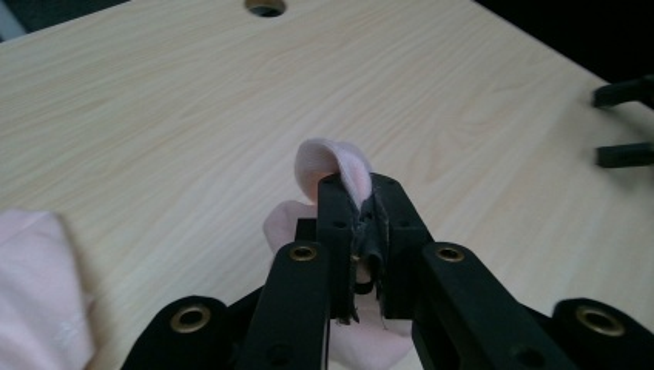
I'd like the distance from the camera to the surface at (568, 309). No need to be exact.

About 6 centimeters

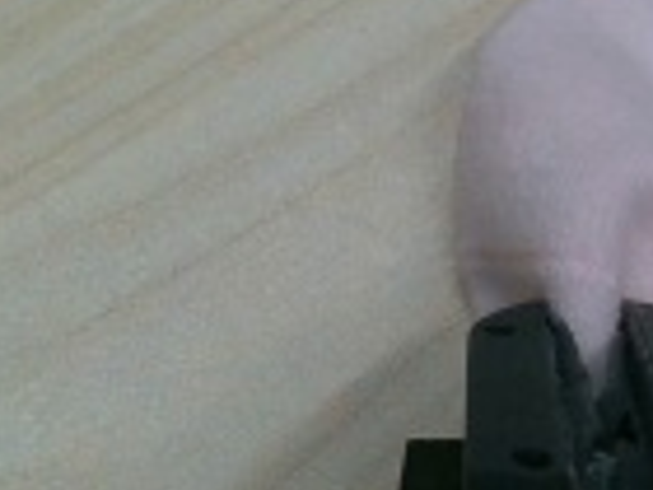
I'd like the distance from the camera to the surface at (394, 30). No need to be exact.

About 13 centimeters

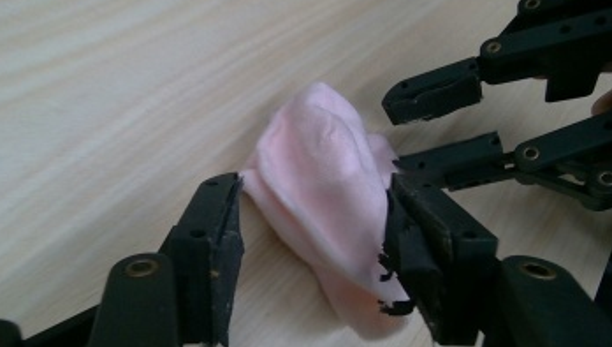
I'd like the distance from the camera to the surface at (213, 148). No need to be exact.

About 16 centimeters

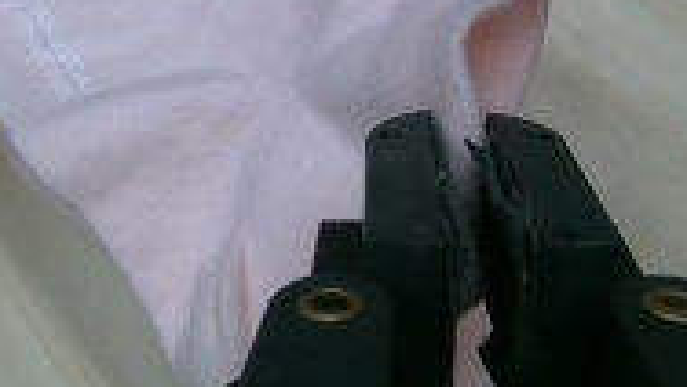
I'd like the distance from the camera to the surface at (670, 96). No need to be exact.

About 19 centimeters

